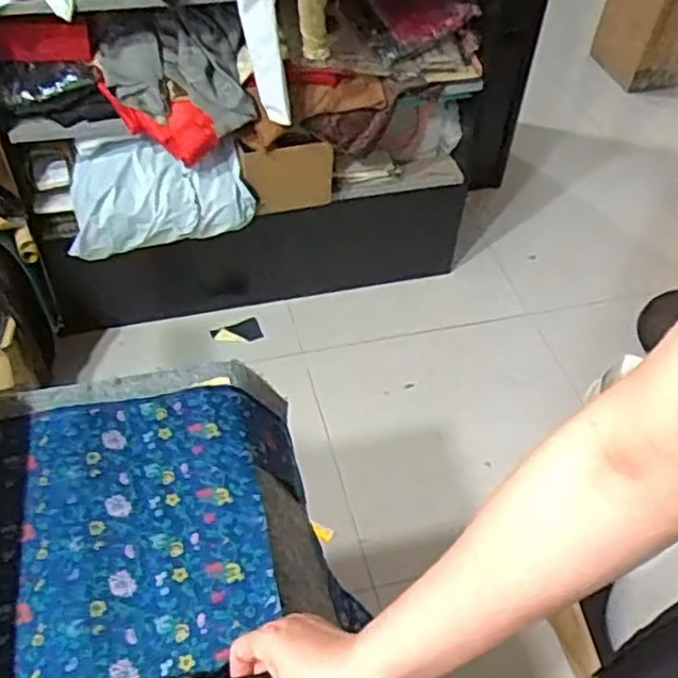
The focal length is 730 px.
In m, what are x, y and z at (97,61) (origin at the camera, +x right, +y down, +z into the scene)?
(-0.459, -0.527, 1.376)

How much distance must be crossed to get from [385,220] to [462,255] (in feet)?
1.180

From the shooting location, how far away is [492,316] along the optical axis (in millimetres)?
1906

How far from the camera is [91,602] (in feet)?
1.957

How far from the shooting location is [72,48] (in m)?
1.342

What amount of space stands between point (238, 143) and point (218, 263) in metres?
0.310

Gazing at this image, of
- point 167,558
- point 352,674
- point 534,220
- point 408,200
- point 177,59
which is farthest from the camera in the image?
point 534,220

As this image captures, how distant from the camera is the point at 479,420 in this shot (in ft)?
5.467

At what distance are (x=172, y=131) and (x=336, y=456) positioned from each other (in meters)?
0.752

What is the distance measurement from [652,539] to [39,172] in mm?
1386

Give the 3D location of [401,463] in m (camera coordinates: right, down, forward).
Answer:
(0.137, 0.273, 1.591)

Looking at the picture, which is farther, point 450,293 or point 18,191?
point 450,293

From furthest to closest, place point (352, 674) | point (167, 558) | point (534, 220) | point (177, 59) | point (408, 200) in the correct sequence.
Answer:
point (534, 220) → point (408, 200) → point (177, 59) → point (167, 558) → point (352, 674)

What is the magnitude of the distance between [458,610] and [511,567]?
0.045 meters

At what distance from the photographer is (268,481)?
0.703 metres

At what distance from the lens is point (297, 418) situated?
63.81 inches

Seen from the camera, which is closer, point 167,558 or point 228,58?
point 167,558

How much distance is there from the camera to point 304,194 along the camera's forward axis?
64.35 inches

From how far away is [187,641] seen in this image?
0.587 m

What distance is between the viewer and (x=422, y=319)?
6.156 feet

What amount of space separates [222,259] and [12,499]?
107.0cm

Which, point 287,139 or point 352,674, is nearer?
point 352,674

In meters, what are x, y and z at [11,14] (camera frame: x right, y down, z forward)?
(-0.553, -0.548, 1.221)
